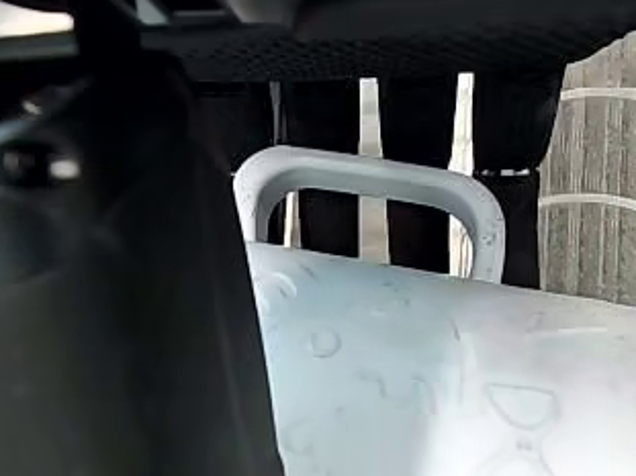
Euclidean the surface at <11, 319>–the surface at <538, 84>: 107mm
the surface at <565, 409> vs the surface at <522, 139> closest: the surface at <565, 409>
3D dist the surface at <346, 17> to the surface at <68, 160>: 30mm
